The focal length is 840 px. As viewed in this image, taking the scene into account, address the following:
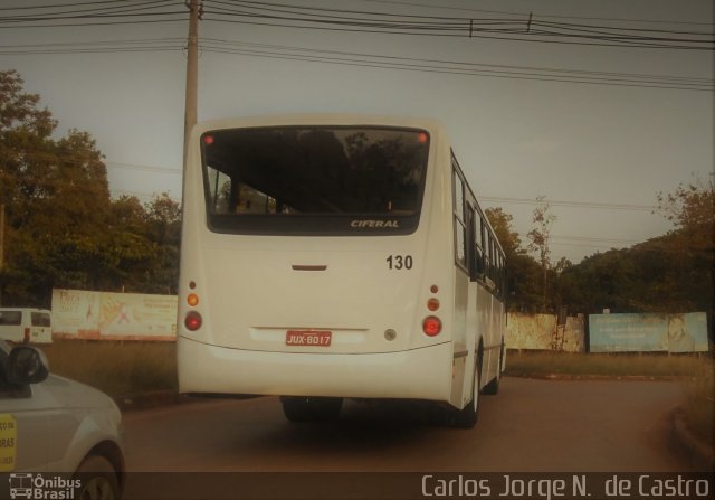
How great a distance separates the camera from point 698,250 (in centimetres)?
3966

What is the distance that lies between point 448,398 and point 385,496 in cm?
161

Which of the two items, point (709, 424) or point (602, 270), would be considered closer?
point (709, 424)

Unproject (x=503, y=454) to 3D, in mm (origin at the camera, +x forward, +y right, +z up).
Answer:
(9742, 1689, -2369)

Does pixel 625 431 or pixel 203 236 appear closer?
pixel 203 236

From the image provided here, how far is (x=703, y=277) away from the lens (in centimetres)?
4194

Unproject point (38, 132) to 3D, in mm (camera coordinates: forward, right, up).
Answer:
(45188, -17141, 6304)

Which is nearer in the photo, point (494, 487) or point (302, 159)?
point (494, 487)

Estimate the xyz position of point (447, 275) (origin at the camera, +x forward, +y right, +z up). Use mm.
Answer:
(8594, 919, -263)

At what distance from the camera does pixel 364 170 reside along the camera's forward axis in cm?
899

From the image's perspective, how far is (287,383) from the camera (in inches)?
335

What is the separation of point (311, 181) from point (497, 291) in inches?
344

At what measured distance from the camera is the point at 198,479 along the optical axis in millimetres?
7793

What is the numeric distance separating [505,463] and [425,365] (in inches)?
64.8

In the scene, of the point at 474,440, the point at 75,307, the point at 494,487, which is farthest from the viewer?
the point at 75,307

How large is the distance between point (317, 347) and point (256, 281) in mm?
949

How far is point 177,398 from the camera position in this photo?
14820 millimetres

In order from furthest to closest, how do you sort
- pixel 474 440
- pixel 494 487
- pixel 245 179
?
1. pixel 474 440
2. pixel 245 179
3. pixel 494 487

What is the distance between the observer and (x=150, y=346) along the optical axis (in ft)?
70.7

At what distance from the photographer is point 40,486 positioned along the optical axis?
4.54m

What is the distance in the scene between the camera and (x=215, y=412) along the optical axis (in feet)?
45.1

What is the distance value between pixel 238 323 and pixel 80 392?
11.6ft

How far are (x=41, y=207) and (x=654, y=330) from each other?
32.3 meters
